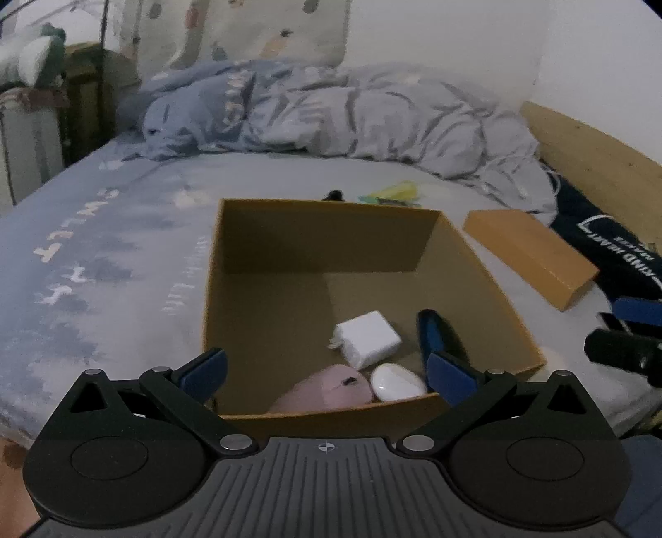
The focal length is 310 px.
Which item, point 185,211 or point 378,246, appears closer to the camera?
point 378,246

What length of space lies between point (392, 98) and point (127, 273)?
1019 mm

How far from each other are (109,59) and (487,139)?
183.3cm

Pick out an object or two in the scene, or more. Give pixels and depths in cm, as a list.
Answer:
- white earbud case (397,387): 30.9 cm
- pink mouse (327,391): 28.1 cm
- open cardboard box (232,232): 37.6 cm
- crumpled duvet (331,116): 88.8 cm
- white charger (366,339): 34.1 cm

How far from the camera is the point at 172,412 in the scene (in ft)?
0.224

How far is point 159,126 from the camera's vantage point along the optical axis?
0.813m

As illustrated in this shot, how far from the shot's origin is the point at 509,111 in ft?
3.566

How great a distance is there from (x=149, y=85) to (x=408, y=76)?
109.9 cm

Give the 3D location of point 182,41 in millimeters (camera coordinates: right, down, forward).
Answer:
(-688, -1119, 1029)

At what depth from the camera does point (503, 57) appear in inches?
44.33

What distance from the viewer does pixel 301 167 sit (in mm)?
816

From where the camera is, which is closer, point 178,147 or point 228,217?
point 228,217

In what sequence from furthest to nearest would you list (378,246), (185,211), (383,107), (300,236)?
1. (383,107)
2. (185,211)
3. (378,246)
4. (300,236)

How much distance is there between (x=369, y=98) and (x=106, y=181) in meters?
0.893

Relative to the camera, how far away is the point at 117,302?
0.351 meters

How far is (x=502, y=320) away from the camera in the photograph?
0.987 ft

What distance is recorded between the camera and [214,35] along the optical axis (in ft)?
3.494

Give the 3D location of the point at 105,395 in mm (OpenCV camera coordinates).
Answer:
(-63, 33, 67)
